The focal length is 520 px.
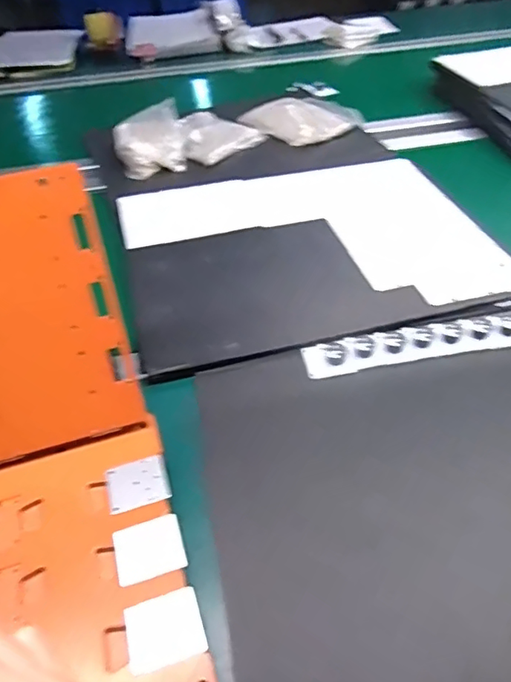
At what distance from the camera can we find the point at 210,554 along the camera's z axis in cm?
43.6

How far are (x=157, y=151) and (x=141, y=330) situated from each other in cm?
42.1

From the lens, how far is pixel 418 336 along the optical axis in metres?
0.58

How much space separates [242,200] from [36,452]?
47.2 cm

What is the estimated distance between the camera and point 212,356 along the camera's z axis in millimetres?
578

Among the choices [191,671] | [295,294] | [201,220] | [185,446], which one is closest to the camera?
[191,671]

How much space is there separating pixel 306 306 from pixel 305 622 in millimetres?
360

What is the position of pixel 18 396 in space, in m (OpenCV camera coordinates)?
(-0.209, 0.049, 0.461)

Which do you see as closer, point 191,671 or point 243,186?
point 191,671

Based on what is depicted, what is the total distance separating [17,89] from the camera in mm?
1273

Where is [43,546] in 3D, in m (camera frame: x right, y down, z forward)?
(-0.168, 0.163, 0.415)

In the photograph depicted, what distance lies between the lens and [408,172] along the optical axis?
821 millimetres

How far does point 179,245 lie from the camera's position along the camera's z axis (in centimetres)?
72.7

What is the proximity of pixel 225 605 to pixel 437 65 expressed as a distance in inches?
43.20

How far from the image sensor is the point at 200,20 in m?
1.44

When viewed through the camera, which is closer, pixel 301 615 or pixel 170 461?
pixel 301 615

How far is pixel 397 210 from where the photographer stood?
29.53 inches

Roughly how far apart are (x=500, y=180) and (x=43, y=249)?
2.424 feet

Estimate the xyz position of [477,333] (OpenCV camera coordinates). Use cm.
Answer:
(24.8, -0.9, 58.6)

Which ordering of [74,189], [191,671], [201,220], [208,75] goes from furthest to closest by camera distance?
1. [208,75]
2. [201,220]
3. [74,189]
4. [191,671]

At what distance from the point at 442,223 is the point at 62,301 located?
52.3 cm

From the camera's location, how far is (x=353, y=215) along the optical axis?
750mm

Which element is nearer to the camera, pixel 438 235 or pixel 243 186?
pixel 438 235
